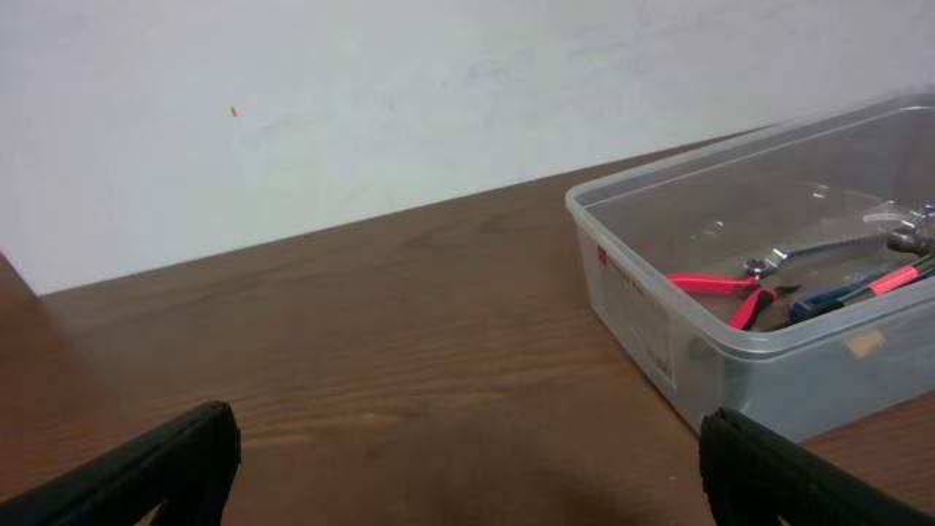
For the pliers, what's the left/right correction for the gripper?
1: 17.2 cm to the right
2: 17.2 cm to the left
1
If the hand keeps moving straight where it points, how far until the fingertips are level with the pliers?
1: 46.1 cm
2: 12.9 cm
3: 24.4 cm
3
